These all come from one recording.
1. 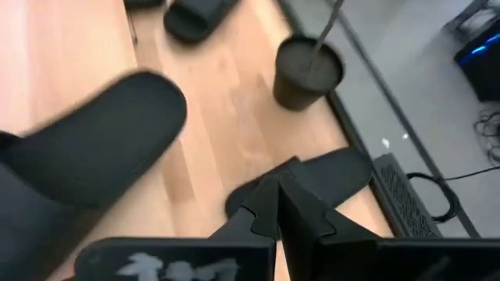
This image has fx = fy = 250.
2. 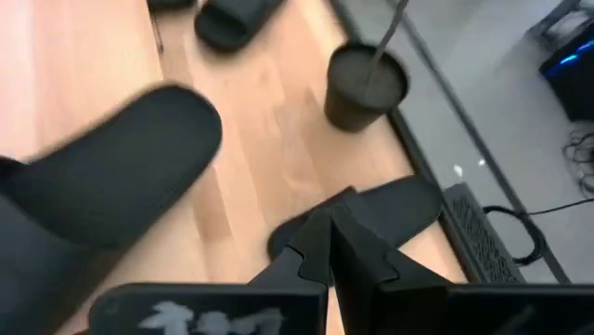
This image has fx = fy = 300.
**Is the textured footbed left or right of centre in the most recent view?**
left

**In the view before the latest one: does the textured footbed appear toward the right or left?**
left

